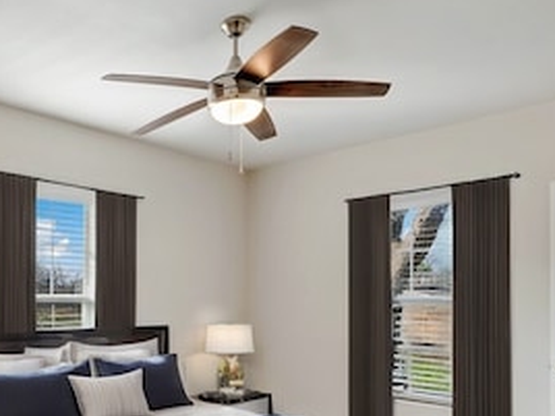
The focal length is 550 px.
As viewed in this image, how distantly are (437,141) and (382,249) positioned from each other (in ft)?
2.94

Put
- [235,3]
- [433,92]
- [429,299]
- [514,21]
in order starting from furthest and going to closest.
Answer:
[429,299] > [433,92] > [514,21] > [235,3]

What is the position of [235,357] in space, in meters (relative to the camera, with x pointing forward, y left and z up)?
(5.19, 0.42, -1.43)

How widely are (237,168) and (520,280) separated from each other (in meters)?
2.60

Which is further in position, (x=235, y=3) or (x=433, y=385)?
(x=433, y=385)

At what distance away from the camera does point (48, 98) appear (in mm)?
3525

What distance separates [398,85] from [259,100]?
4.66ft

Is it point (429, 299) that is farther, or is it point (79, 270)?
point (429, 299)

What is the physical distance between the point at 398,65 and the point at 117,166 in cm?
214

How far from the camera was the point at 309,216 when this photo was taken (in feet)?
17.3

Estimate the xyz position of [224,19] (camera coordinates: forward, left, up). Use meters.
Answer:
(2.78, 0.29, 0.87)

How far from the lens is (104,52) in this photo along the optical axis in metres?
3.00

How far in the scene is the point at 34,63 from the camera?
9.91 ft

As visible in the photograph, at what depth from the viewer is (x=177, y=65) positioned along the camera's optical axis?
322cm

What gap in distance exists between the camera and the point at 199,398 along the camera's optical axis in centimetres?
469

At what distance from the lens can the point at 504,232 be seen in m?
4.38

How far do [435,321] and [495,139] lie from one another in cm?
140

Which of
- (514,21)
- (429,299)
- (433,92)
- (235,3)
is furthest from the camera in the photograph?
(429,299)

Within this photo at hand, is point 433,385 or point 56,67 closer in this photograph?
point 56,67

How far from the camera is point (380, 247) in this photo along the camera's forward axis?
486 cm

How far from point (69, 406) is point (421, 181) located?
3189 millimetres

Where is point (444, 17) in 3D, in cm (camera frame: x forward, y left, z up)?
(303, -71, 85)

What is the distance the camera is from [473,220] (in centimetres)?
449
